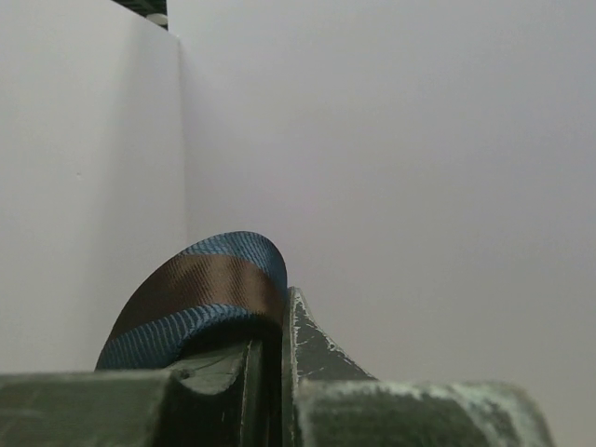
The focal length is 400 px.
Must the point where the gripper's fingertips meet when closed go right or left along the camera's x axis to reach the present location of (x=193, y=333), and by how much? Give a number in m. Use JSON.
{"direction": "left", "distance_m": 0.018}

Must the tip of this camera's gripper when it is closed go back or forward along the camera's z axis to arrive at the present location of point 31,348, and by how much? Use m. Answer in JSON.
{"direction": "forward", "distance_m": 0.249}

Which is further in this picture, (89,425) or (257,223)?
(257,223)

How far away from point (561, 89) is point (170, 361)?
707mm

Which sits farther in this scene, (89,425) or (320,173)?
(320,173)

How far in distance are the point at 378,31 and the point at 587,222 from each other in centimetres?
45.0

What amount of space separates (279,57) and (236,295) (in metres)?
0.65

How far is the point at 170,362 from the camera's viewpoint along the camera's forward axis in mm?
91

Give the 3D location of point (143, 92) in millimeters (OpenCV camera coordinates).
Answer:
(-237, -201, 617)

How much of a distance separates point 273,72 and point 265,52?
0.03 m

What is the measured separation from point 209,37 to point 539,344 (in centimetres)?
77.7

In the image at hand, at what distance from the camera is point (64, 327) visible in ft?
1.47

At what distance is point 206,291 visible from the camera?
0.338ft

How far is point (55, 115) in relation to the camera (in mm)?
439

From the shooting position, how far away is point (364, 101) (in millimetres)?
669

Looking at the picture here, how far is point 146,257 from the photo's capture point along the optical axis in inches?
24.72

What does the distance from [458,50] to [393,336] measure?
498 millimetres

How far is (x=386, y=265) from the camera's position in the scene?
2.357 feet

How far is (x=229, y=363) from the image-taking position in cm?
7.7

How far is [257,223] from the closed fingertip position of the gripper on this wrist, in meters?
0.61

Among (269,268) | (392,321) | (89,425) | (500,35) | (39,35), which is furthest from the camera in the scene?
(392,321)

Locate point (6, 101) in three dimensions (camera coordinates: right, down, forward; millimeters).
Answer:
(-276, -115, 378)

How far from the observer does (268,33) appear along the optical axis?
676 millimetres

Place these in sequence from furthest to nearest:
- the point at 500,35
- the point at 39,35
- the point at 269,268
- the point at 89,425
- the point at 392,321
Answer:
the point at 392,321, the point at 500,35, the point at 39,35, the point at 269,268, the point at 89,425

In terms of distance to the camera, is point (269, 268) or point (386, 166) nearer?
point (269, 268)

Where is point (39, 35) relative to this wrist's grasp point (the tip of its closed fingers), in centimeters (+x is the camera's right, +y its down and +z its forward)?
(-26.4, -22.1, 27.0)

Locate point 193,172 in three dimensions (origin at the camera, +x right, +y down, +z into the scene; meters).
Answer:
(-0.195, -0.095, 0.752)
